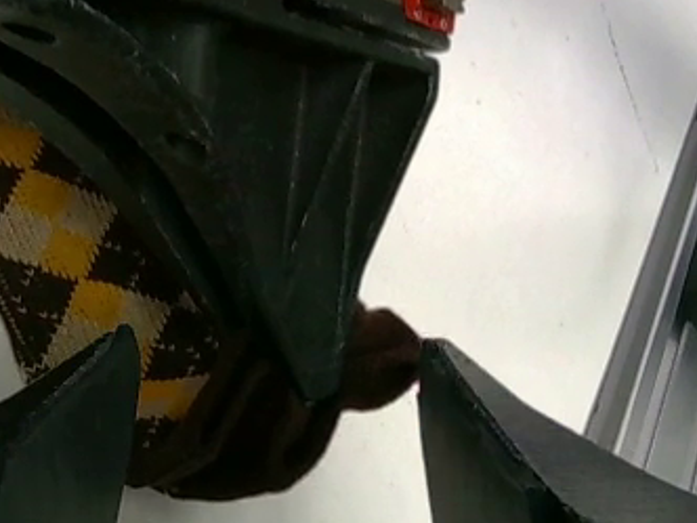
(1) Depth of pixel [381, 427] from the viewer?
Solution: approximately 25.7 cm
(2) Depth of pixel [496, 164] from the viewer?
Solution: approximately 34.0 cm
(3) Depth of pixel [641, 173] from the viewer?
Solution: approximately 41.6 cm
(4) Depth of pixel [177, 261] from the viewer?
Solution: approximately 17.7 cm
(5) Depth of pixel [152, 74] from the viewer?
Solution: approximately 12.5 cm
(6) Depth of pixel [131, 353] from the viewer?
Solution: approximately 14.2 cm
